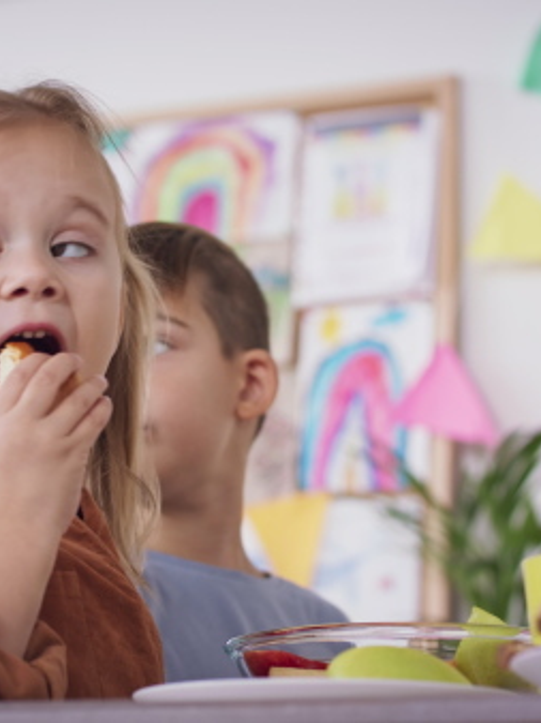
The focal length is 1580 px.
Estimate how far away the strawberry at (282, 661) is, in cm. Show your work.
Endpoints: (245, 663), (327, 663)
Actual size ≈ 4.2 cm
Size in pixels = 327 − 245 = 82 px
Depth = focal length × actual size / size in pixels = 1580 × 4.2 / 82 = 80.9 cm
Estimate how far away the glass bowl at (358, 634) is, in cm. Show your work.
Endpoints: (227, 655), (527, 628)
Actual size ≈ 16.1 cm
Size in pixels = √((527 − 227)² + (655 − 628)²) = 301 px
Depth = focal length × actual size / size in pixels = 1580 × 16.1 / 301 = 84.5 cm
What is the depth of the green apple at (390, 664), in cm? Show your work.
Endpoints: (327, 674), (470, 682)
Actual size ≈ 6.1 cm
Size in pixels = √((470 − 327)² + (682 − 674)²) = 143 px
Depth = focal length × actual size / size in pixels = 1580 × 6.1 / 143 = 67.4 cm
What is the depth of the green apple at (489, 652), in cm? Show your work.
Endpoints: (479, 607), (479, 685)
Actual size ≈ 4.0 cm
Size in pixels = 685 − 607 = 78 px
Depth = focal length × actual size / size in pixels = 1580 × 4.0 / 78 = 81.0 cm
